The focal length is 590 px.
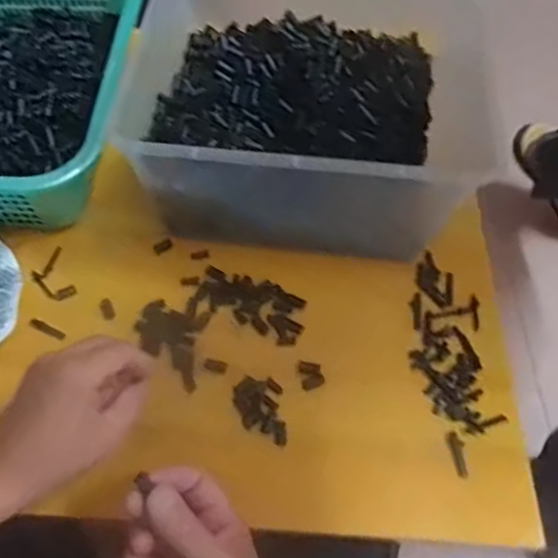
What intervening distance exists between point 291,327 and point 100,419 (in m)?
0.20

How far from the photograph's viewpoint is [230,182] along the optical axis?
552 mm

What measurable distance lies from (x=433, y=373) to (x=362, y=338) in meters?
0.07

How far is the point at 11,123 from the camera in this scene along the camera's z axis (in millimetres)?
560

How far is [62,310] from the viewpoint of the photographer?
520 millimetres

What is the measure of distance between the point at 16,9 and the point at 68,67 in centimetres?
17.8

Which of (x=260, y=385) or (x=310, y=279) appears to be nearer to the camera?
(x=260, y=385)

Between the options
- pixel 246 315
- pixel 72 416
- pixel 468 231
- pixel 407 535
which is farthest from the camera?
pixel 468 231

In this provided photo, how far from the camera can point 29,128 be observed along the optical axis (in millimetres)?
558

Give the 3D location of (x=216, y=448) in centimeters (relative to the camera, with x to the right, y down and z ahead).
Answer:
(-5.0, 13.5, 46.2)

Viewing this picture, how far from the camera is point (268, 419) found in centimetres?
47.3

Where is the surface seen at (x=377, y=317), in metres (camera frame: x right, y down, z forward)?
(0.085, 0.035, 0.537)

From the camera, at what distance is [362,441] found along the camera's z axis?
1.584ft

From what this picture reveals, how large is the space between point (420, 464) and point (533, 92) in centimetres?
115.7

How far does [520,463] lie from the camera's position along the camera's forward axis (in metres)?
0.47

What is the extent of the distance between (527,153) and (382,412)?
0.82 meters

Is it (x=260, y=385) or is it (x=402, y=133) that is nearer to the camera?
(x=260, y=385)

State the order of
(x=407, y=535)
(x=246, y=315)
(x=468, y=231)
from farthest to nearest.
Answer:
(x=468, y=231) → (x=246, y=315) → (x=407, y=535)

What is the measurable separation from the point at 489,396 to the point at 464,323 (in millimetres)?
68

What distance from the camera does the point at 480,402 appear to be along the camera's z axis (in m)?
0.50

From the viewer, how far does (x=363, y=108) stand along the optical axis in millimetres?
625

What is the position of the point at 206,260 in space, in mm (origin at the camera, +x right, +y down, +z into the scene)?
(-70, -16, 557)

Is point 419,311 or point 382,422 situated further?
point 419,311
